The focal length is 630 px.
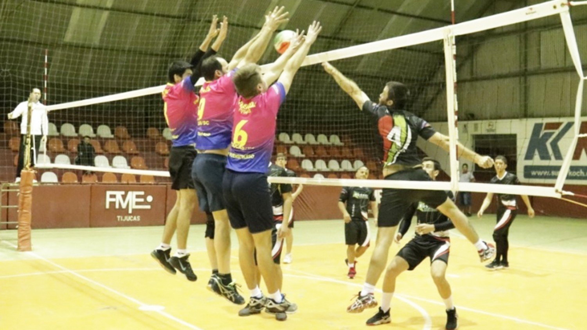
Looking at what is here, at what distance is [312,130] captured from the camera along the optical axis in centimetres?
2167

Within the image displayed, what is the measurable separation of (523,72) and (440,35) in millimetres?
17509

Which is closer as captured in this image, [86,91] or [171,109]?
[171,109]

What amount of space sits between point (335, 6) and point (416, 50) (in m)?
3.92

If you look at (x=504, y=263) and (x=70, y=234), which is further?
(x=70, y=234)

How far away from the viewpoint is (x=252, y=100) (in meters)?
5.10

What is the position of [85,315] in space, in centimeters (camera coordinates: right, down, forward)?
(-207, 149, 630)

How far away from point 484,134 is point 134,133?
1155 cm

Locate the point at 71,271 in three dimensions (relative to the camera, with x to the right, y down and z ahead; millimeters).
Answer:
(-3088, 1480, 8805)

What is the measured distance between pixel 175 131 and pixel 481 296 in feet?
13.8

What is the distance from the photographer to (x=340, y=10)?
19656mm

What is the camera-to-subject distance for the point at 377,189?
659 inches

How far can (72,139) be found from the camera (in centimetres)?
1678

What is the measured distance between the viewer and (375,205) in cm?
980

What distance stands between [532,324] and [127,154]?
43.6 ft

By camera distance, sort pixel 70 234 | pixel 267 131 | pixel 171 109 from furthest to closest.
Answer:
1. pixel 70 234
2. pixel 171 109
3. pixel 267 131

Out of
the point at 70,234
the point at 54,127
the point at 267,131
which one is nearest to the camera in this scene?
the point at 267,131

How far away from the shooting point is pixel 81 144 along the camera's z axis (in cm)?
1566

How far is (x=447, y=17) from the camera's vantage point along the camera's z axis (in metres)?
21.6

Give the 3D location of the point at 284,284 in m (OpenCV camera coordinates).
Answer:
(-0.11, 1.54, 8.21)

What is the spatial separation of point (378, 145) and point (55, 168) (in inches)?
375

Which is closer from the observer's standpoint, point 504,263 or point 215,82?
point 215,82

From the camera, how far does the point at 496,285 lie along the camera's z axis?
27.6 ft
